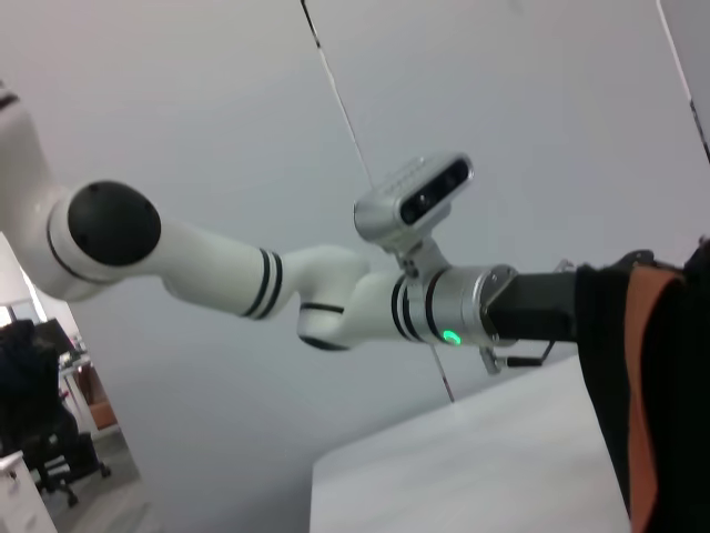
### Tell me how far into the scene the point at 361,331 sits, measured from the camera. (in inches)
The point at 361,331 sits about 21.8 inches away.

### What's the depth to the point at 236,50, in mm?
830 millimetres from the camera.

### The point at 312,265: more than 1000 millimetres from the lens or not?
No

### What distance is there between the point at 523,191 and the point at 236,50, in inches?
Best guess: 15.7 inches.

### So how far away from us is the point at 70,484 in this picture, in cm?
Maybe 418.5 centimetres.

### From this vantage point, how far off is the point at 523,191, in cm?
The point at 523,191 sits about 85.8 centimetres away.

